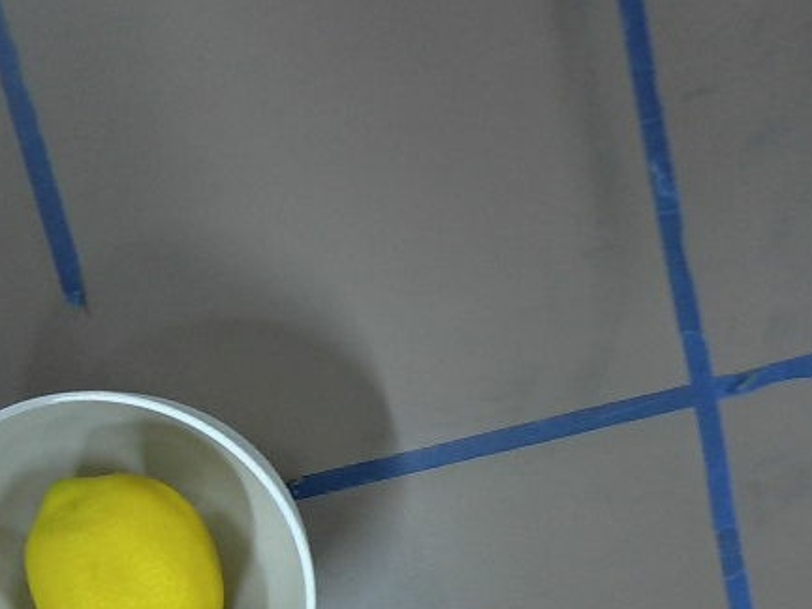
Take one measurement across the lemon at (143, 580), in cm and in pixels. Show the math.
Physical span ≈ 7.0 cm
Edges: (29, 580), (220, 580)
Apparent span = 220 - 29 = 191 px
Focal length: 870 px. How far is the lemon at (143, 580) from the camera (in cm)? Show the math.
Depth = focal length · physical span / apparent span = 870 · 7.0 / 191 = 31.9 cm
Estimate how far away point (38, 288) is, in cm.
35.9
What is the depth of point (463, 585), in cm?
38.4
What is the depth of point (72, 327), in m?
0.363
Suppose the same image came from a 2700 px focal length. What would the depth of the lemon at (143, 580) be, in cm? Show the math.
Depth = focal length · physical span / apparent span = 2700 · 7.0 / 191 = 99.0 cm
